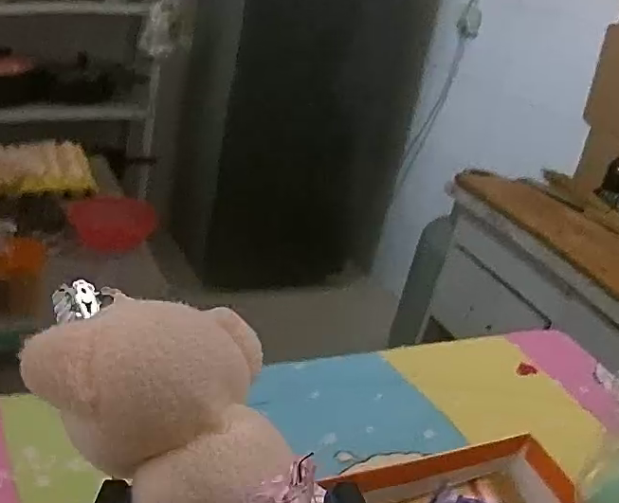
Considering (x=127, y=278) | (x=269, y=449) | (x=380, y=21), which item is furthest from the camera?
(x=380, y=21)

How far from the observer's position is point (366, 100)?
6.457 feet

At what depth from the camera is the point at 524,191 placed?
3.964 feet

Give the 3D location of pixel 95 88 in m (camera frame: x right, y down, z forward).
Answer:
(-0.663, -0.541, 1.740)

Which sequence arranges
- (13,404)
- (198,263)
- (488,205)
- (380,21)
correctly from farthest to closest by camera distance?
(198,263) → (380,21) → (488,205) → (13,404)

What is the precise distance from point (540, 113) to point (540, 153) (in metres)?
0.123

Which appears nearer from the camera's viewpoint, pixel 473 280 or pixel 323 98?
pixel 473 280

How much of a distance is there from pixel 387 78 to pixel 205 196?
2.451 ft

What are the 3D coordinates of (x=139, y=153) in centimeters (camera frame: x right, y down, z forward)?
(-54.8, -33.2, 186.0)

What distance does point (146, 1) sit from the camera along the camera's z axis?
6.216ft

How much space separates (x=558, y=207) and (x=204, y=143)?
1.176 metres

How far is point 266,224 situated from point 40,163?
0.906m

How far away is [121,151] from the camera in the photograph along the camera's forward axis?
6.302 feet

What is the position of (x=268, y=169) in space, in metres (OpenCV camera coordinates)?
(-0.129, -0.270, 1.903)

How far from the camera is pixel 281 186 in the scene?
1960 millimetres

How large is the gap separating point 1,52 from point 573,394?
188.8cm

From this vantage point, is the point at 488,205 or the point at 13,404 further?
the point at 488,205

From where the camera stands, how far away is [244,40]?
1.666m

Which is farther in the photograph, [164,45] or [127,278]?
[164,45]

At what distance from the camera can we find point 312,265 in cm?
218.8

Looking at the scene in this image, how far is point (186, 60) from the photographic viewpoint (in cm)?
204.2

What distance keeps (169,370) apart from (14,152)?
131.6cm

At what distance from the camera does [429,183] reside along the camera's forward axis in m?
2.072
